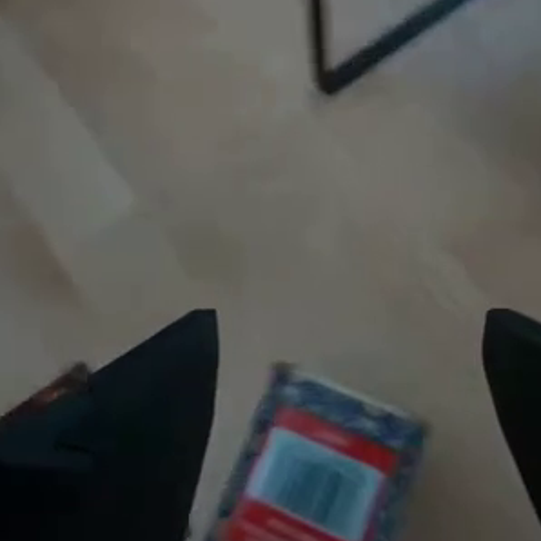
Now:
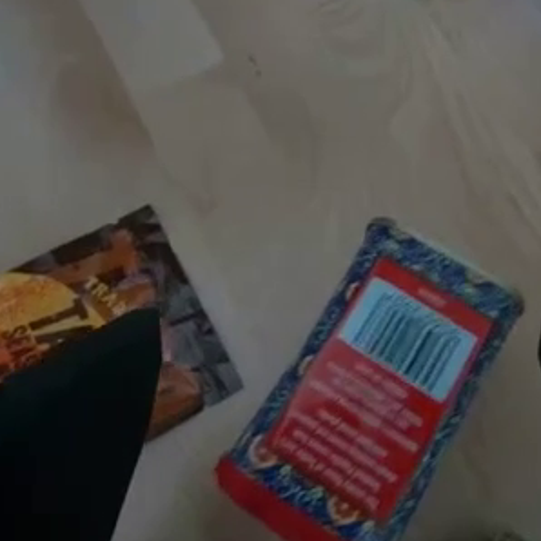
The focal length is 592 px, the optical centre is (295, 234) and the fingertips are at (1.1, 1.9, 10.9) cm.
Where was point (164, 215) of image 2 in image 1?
[96, 368]
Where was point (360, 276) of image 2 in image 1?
[264, 426]
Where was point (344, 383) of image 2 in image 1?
out of view
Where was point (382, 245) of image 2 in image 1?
[281, 392]
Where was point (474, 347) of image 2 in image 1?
[381, 482]
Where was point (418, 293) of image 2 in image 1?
[319, 436]
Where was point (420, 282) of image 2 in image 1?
[320, 424]
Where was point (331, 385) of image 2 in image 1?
out of view
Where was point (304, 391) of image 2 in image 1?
out of view
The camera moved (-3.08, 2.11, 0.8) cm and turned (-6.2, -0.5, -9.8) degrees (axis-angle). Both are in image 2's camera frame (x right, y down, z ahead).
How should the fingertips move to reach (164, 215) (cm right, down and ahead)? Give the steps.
Match in image 1: (96, 368)
Lens distortion: small
Without the rotation = (96, 368) rotated by (6.2, 0.5, 9.8) degrees = (91, 268)
Disparity in x = 91 − 164 = -73 px
Pixels from centre = 91 − 295 = -204 px
Depth = (focal length × move right − pixels from centre × move ahead) / disparity = (592 × (-3.08) − (-204) × 0.8) / (-73) = (-1823.36 − (-163.2)) / (-73) = -1660.16 / (-73) = 22.7 cm
Right of the camera = (x − centre x) × depth / focal length = (164 − 295) × 22.7 / 592 = -5.0 cm
Down from the camera = (y − centre y) × depth / focal length = (215 − 234) × 22.7 / 592 = -0.7 cm
Offset = (right, down, depth) − fingertips = (-5.0, -0.7, 22.7) − (1.1, 1.9, 10.9) = (-6.1, -2.6, 11.8) cm
Between the fingers? no
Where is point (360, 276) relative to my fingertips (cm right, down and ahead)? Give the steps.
Match in image 1: (264, 426)
Lens distortion: small
Without the rotation = (264, 426) rotated by (6.2, 0.5, 9.8) degrees = (244, 350)
Disparity in x = 244 − 360 = -116 px
Pixels from centre = 244 − 295 = -51 px
Depth = (focal length × move right − pixels from centre × move ahead) / disparity = (592 × (-3.08) − (-51) × 0.8) / (-116) = (-1823.36 − (-40.8)) / (-116) = -1782.56 / (-116) = 15.4 cm
Right of the camera = (x − centre x) × depth / focal length = (360 − 295) × 15.4 / 592 = 1.7 cm
Down from the camera = (y − centre y) × depth / focal length = (276 − 234) × 15.4 / 592 = 1.1 cm
Offset = (right, down, depth) − fingertips = (1.7, 1.1, 15.4) − (1.1, 1.9, 10.9) = (0.6, -0.8, 4.5) cm
Between the fingers? no
